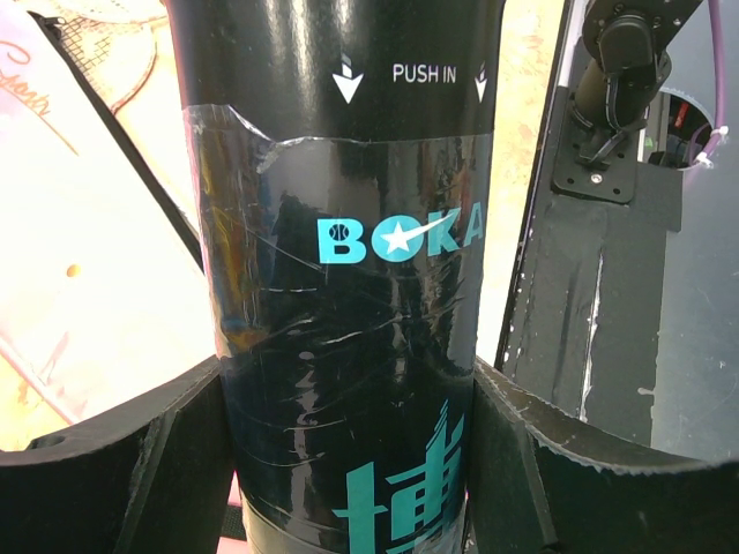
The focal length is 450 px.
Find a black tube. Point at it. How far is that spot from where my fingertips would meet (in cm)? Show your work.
Where the fingertips would meet: at (352, 355), depth ≈ 14.8 cm
Black tube: at (340, 114), depth ≈ 7.2 cm
Ahead = object depth - fingertip depth = 7.2 - 14.8 = -7.6 cm
Right of the fingertips ≈ 0.2 cm
Down from the fingertips ≈ -5.1 cm
Distance = sqrt(ahead^2 + right^2 + down^2) = sqrt((-7.6)^2 + 0.2^2 + (-5.1)^2) = 9.2 cm
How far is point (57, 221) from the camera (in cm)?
38.4
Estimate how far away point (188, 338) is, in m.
0.34
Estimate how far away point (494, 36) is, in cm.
8.3
